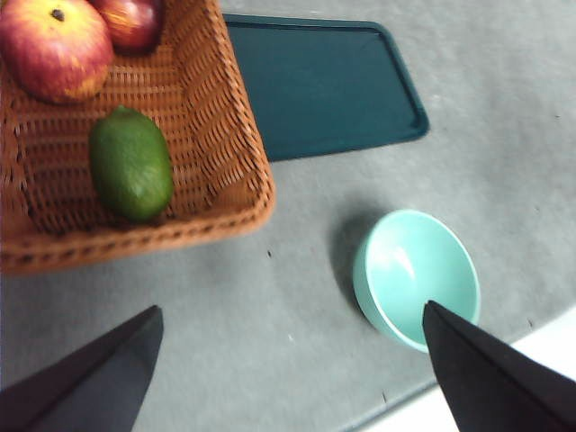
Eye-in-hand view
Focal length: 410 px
For alignment with the avocado at (131, 162), what lateral step should the arm take? (Unit: centimeters)
10.7cm left, roughly.

Where is the wicker basket at (229, 135) left-right relative to the gripper fingers, and how far? (Unit: centimeters)
Close to 5.4cm left.

how do i move the hand so it points straight at the dark tray at (319, 85), left/right and up/down
(Unit: centimeters)
Go 2.5cm right and 4.9cm up.

In which lateral direction, left or right, does the dark reddish-purple fruit at (131, 21) sit relative to the gripper?
Left.

What horizontal-and-vertical displacement aligns the gripper with the red apple at (54, 47)? (Unit: centimeters)
It needs 15.4cm left and 8.1cm up.

In the left-right direction, how far is the teal bowl at (417, 276) from the fingers? (Unit: centimeters)
Best guess: 12.3cm right.

